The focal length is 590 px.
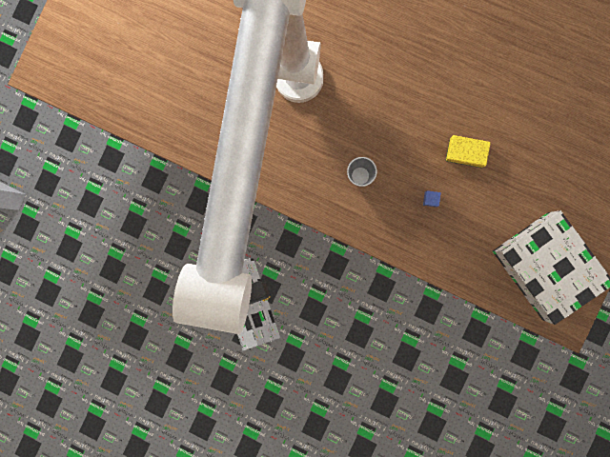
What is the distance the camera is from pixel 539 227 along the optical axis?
1356 mm

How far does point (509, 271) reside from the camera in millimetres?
1418

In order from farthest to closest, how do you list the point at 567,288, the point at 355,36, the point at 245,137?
the point at 355,36 > the point at 567,288 > the point at 245,137

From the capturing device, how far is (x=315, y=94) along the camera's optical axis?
146.5 centimetres

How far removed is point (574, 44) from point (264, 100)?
95.8cm

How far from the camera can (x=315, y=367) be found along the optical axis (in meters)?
2.34

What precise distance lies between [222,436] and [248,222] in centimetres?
170.9

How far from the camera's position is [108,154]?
2.41 meters

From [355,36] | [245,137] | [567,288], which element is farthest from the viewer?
[355,36]

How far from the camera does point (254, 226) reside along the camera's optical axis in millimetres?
2371

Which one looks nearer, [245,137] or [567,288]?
[245,137]

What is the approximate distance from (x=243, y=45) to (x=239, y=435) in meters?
1.86

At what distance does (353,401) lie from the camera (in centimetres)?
233.0

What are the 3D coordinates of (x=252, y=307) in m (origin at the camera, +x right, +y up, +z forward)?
(-0.106, -0.157, 1.181)

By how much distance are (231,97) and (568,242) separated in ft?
2.91

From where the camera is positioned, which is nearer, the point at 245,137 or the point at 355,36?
the point at 245,137

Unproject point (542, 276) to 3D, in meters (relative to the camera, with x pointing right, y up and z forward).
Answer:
(0.538, -0.109, 1.353)

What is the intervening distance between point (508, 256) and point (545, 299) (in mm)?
126

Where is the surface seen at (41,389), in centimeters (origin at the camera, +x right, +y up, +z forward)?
(-107.7, -65.9, 239.6)

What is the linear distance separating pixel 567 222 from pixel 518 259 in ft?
0.45

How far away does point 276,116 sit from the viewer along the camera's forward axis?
148.1 centimetres

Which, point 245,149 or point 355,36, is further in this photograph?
point 355,36

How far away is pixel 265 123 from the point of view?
34.30 inches
